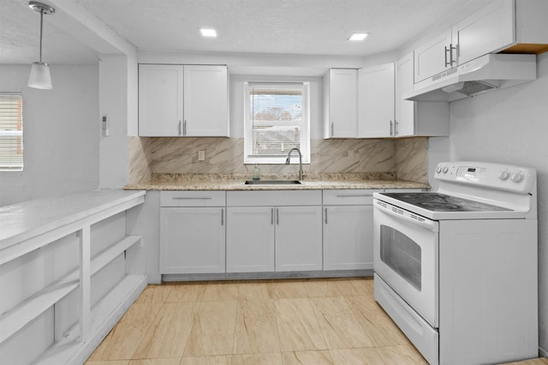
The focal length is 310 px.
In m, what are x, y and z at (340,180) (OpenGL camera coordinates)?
(0.78, 0.03, -3.61)

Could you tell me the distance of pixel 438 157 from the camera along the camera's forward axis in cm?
282

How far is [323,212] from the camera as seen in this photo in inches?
116

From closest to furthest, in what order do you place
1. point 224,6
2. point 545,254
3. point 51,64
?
point 545,254 → point 224,6 → point 51,64

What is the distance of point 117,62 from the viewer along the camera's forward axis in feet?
9.43

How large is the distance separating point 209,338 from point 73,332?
2.73 feet

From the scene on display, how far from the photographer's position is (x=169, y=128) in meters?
3.14

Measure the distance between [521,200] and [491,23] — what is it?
1.07 metres

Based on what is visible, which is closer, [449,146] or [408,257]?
[408,257]

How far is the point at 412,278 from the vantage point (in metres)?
1.94

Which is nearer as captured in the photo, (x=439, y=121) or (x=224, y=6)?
(x=224, y=6)

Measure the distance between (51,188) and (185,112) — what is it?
6.32 ft

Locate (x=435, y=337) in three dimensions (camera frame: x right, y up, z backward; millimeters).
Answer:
(873, -836, -1671)

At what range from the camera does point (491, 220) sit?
5.55 feet

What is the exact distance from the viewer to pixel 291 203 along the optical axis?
2932mm

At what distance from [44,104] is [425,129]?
4.09 meters

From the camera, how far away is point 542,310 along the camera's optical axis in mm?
1792

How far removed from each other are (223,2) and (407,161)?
241 cm

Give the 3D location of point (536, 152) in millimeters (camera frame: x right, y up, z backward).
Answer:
(1554, 175, -1830)

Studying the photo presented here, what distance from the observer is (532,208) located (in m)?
1.72

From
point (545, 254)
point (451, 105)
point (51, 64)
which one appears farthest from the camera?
point (51, 64)

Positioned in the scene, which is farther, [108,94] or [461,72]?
[108,94]

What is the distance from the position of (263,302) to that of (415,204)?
1.43 metres
